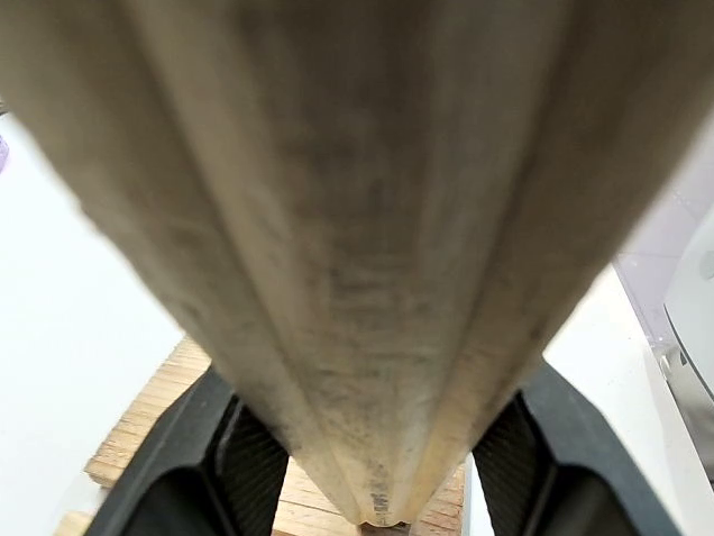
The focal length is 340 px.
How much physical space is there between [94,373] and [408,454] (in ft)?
1.07

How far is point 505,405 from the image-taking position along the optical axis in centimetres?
5.9

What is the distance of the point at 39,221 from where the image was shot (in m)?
0.46

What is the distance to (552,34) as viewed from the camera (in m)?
0.03

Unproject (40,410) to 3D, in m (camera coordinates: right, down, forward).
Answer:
(-0.247, 0.112, 0.267)

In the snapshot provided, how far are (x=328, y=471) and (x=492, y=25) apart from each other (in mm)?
84

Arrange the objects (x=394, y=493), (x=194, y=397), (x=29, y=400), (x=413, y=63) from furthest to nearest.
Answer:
(x=29, y=400) → (x=394, y=493) → (x=194, y=397) → (x=413, y=63)

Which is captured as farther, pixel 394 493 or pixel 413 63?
pixel 394 493

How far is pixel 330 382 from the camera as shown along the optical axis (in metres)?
0.05

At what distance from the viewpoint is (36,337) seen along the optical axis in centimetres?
31.9

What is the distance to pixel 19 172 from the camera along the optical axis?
22.08 inches

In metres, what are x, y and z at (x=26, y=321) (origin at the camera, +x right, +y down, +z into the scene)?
(-0.316, 0.052, 0.334)

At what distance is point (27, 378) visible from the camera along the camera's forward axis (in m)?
0.29

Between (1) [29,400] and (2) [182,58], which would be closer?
(2) [182,58]

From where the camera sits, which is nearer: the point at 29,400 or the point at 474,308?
the point at 474,308

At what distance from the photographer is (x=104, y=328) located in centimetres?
32.4

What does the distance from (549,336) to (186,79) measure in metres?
0.05

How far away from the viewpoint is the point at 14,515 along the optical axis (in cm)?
21.2

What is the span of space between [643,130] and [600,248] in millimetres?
11

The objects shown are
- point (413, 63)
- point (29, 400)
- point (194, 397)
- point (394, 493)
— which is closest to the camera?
point (413, 63)

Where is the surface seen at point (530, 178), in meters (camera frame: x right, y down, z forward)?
(0.015, -0.008, 0.030)
